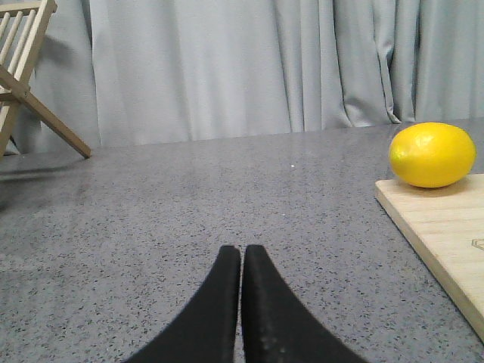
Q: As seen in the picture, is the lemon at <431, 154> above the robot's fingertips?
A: Yes.
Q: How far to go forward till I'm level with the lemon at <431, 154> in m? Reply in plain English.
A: Roughly 0.220 meters ahead of the tips.
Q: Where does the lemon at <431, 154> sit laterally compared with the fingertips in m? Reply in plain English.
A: That's 0.173 meters right.
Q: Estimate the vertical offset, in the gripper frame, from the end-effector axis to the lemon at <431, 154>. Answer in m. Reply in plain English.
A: You'd move 0.037 meters down.
